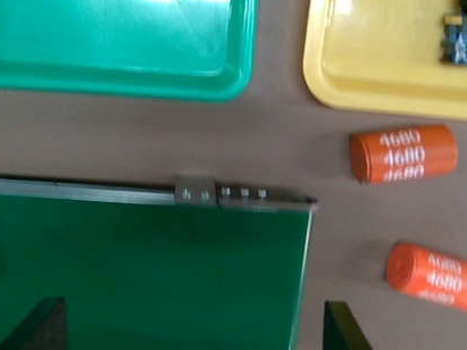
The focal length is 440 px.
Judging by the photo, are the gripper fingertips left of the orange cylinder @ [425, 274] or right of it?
left

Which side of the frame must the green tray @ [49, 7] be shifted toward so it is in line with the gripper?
right

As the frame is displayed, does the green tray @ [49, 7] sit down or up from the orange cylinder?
up

